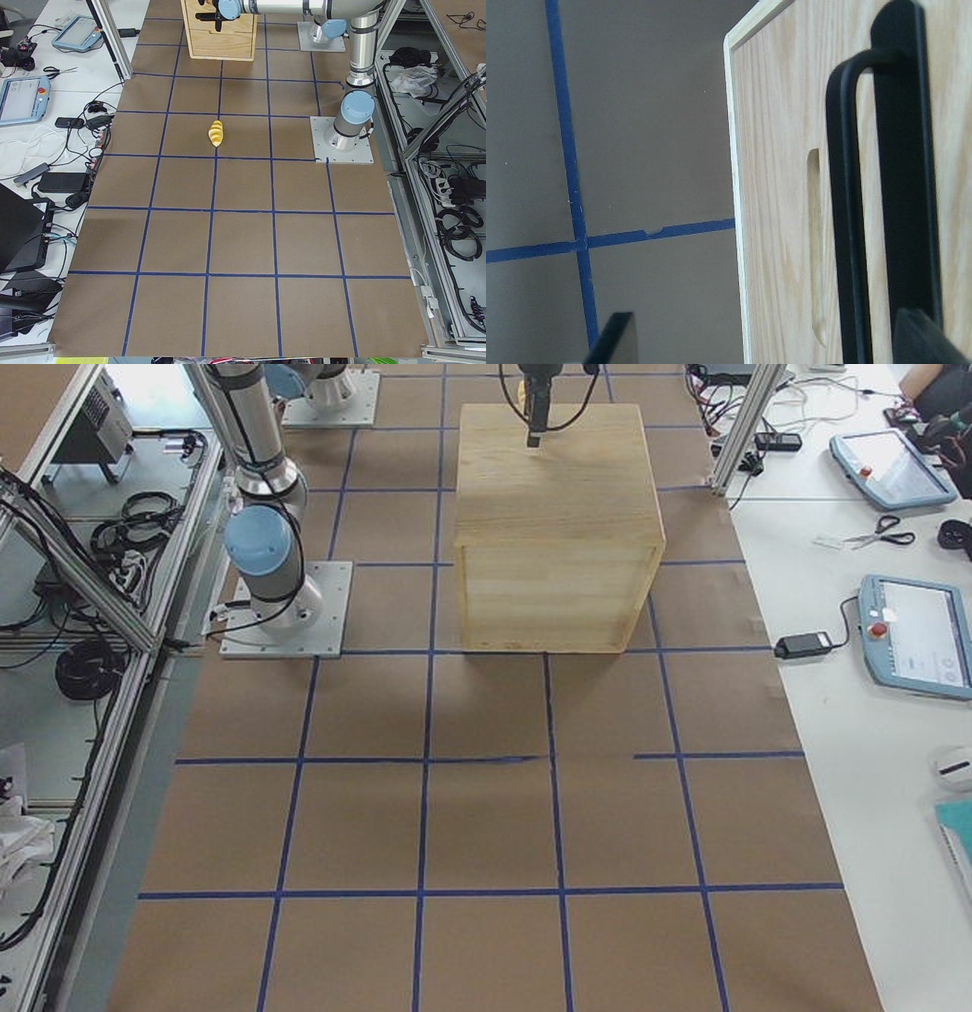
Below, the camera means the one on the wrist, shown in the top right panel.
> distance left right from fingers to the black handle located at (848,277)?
3.4 cm right
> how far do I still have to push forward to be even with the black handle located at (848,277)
Around 1.6 cm
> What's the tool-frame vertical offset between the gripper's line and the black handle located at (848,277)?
1.3 cm up
